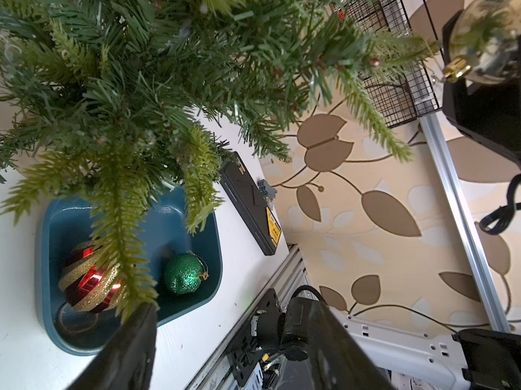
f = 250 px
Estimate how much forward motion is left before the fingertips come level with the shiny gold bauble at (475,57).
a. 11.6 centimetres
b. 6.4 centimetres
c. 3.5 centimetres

a

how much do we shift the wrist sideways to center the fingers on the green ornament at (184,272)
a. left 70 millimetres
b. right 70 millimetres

a

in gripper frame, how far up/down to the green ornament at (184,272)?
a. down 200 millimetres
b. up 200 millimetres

a

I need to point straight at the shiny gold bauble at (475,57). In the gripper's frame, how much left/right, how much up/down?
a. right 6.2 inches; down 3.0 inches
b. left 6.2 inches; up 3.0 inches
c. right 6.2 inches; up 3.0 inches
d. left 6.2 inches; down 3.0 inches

c

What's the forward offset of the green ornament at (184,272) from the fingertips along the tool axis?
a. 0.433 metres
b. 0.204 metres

b

